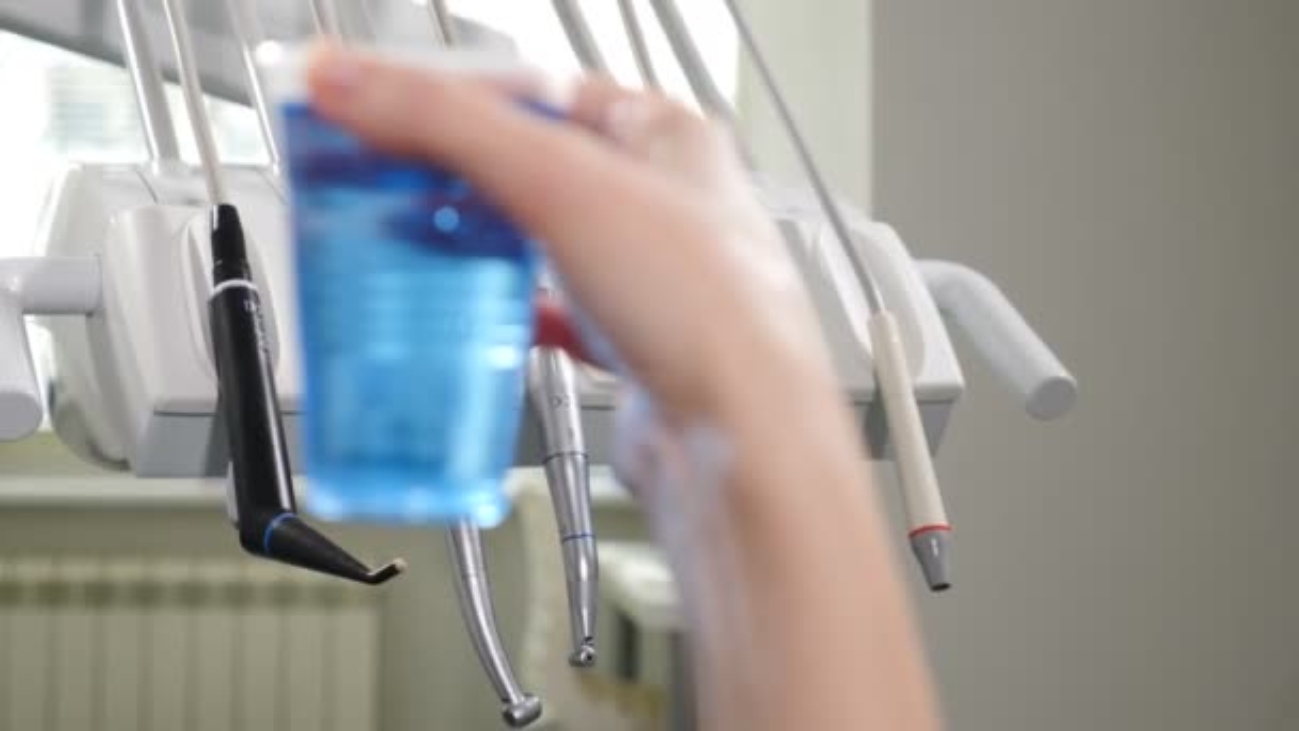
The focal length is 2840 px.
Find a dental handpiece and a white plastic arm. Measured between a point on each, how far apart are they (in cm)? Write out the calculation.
Dental handpiece: pixel (569, 490), depth ≈ 92.8 cm
White plastic arm: pixel (1000, 338), depth ≈ 109.8 cm
Difference in the image plane ≈ 17.0 cm
Depth difference = 109.8 - 92.8 = 17.0 cm
Straight-line distance = √(difference in the image plane² + depth difference²) = √(17.0² + 17.0²) = 24.0 cm
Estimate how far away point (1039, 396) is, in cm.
107.0
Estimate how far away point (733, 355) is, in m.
0.630
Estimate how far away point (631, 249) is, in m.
0.623
